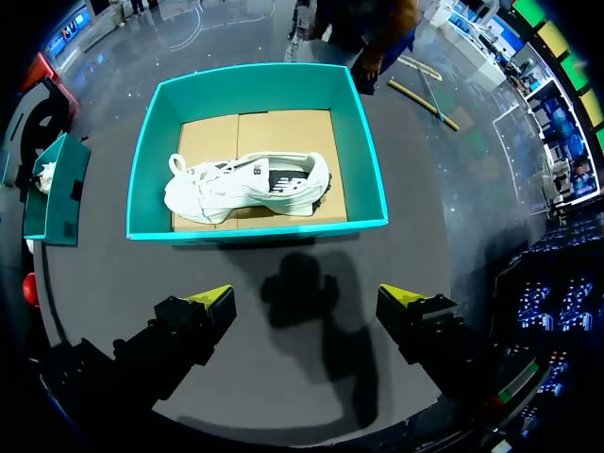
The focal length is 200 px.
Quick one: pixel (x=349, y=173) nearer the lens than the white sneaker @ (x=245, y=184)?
no
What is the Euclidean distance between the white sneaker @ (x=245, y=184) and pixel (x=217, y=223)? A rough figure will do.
approx. 13cm
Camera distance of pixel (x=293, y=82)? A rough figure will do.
approx. 32cm
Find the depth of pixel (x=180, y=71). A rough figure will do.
approx. 127cm
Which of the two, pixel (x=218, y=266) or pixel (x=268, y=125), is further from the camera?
pixel (x=268, y=125)
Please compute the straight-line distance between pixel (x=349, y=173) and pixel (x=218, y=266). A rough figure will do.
approx. 30cm
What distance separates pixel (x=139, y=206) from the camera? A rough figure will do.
approx. 23cm
